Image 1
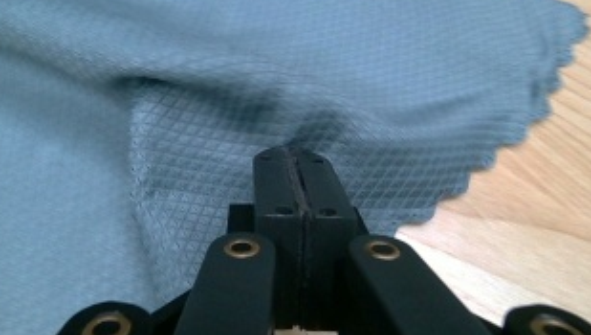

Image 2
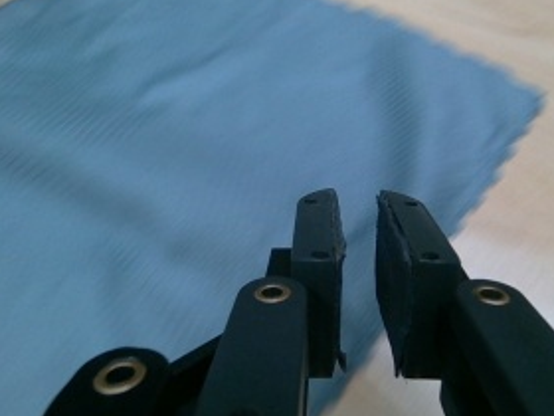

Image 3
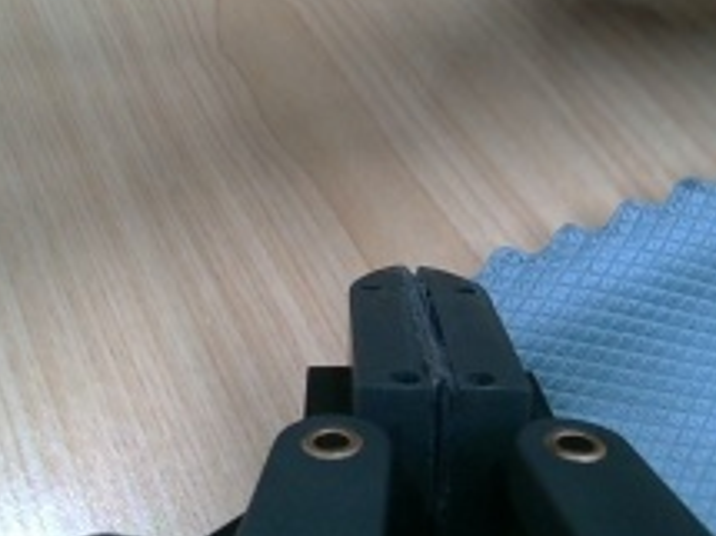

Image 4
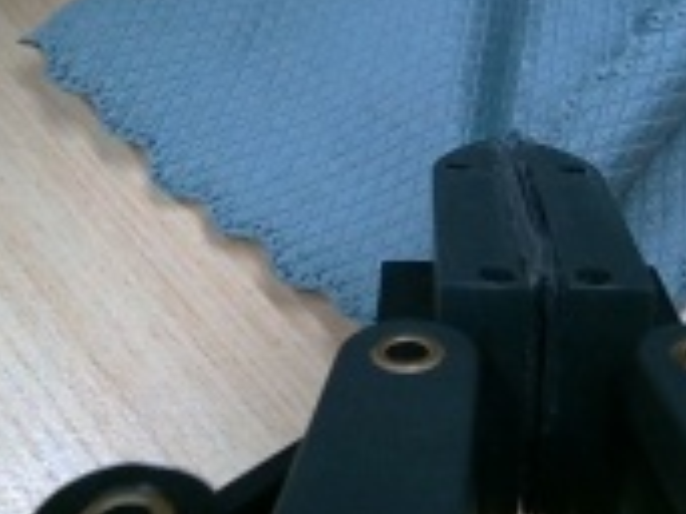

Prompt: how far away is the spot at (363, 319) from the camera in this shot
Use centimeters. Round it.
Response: 12 cm

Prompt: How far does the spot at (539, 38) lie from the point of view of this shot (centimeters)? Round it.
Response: 15 cm

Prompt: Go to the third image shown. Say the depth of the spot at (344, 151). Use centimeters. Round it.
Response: 16 cm

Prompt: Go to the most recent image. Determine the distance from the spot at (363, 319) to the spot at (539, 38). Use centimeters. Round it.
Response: 6 cm

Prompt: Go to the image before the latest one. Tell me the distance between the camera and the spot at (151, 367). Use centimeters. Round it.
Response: 13 cm

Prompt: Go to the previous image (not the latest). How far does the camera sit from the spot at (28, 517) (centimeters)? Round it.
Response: 11 cm

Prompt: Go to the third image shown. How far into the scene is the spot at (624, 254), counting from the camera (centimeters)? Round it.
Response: 15 cm

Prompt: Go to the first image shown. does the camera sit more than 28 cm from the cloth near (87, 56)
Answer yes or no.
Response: no

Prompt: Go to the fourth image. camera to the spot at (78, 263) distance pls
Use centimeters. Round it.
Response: 14 cm

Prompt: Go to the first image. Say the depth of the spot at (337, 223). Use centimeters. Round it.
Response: 8 cm

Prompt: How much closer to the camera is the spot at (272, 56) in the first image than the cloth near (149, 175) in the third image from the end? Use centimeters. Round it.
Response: 3 cm

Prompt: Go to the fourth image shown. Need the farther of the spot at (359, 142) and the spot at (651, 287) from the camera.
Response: the spot at (359, 142)

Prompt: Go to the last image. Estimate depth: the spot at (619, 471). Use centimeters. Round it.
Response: 8 cm

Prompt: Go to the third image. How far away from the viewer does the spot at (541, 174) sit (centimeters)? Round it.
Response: 16 cm

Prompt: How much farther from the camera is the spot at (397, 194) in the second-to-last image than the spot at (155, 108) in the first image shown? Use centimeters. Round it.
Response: 5 cm

